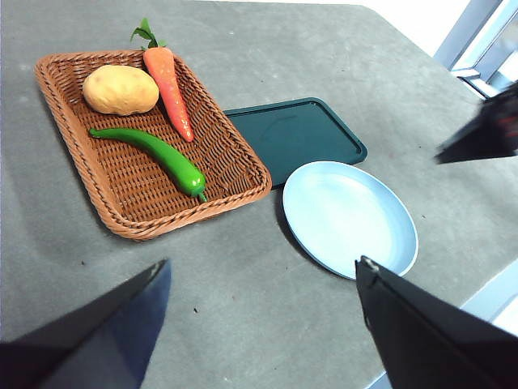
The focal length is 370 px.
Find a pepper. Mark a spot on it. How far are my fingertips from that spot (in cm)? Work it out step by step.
Where the fingertips would meet: pixel (264, 269), depth ~ 13.3 cm
Pepper: pixel (152, 149), depth ~ 44.9 cm
Ahead = object depth - fingertip depth = 44.9 - 13.3 = 31.6 cm
Right of the fingertips ~ -13.7 cm
Down from the fingertips ~ -8.3 cm
Total distance = sqrt(ahead**2 + right**2 + down**2) = sqrt(31.6**2 + (-13.7)**2 + (-8.3)**2) = 35.4 cm
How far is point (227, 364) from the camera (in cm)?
35.6
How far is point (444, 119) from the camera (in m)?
0.820
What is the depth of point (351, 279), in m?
0.455
